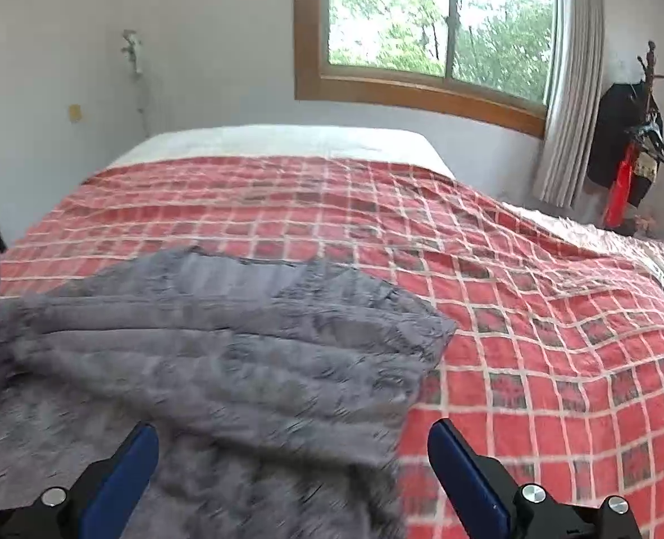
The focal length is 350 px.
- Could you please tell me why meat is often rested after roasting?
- Resting lets the juices settle, so less of them runs out when the meat is carved.
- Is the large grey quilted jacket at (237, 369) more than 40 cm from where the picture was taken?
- nope
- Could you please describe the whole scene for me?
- A bedroom is shown with a bed covered in a red plaid spread, and a crumpled grey quilted textile lies on it in the foreground. Behind the bed is a wood-framed window with green foliage outside, a pale curtain at its side, and some dark and red items hanging in the corner. Two dark blue gripper fingers reach in from the bottom of the picture.
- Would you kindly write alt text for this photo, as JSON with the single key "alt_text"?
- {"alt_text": "A robot gripper's two fingers in front of a crumpled grey quilted textile on a red plaid bed, with a window behind."}
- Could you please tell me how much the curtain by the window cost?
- Sorry, the photo can't show its price.
